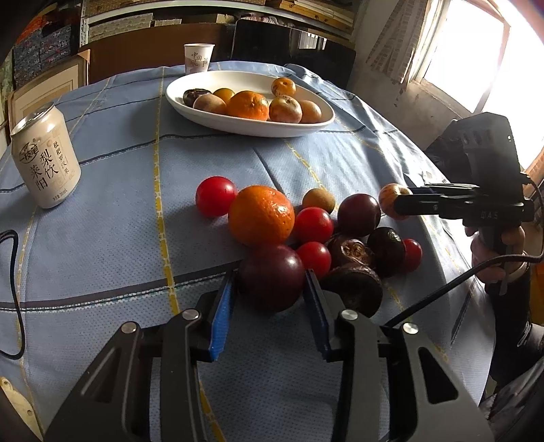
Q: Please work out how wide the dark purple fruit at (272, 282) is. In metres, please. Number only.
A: 0.036
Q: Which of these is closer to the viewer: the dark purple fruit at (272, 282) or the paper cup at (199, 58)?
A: dark purple fruit
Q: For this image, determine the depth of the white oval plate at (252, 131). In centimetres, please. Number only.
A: 20.7
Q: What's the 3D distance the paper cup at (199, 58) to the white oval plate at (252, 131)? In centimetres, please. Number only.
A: 33.4
